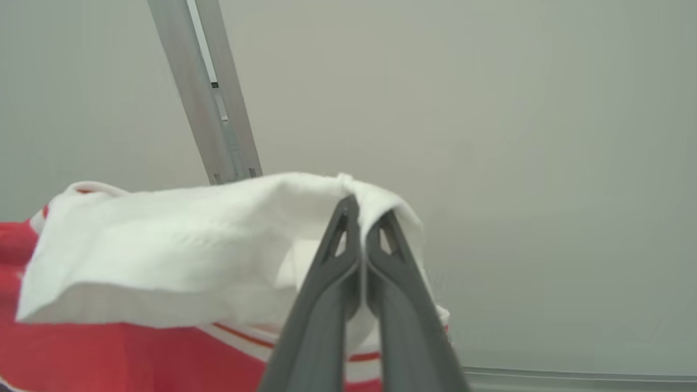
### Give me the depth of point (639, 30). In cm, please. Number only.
37.9

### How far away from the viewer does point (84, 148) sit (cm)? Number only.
50.9

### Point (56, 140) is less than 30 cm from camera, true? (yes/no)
No

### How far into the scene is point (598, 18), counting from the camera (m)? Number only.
0.377

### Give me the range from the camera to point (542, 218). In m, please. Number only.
0.512

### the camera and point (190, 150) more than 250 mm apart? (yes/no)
Yes

